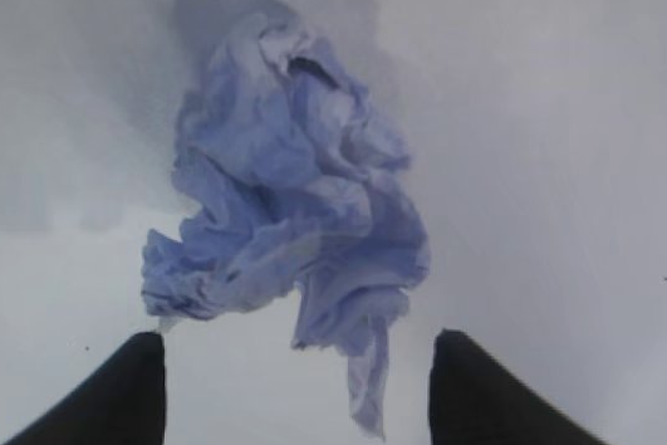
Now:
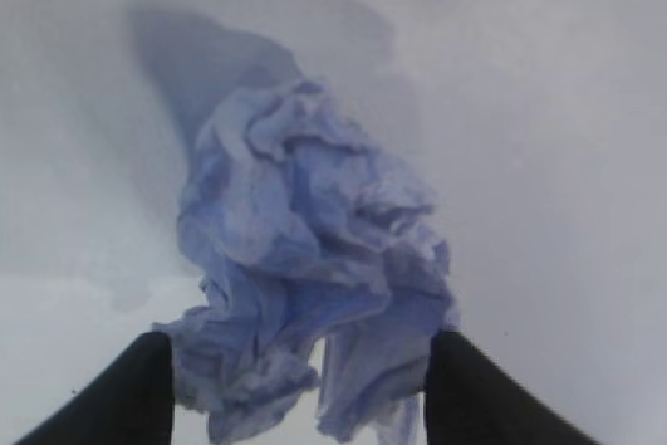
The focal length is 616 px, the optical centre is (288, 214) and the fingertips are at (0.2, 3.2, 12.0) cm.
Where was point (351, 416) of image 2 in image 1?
[321, 331]
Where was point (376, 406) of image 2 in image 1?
[348, 327]
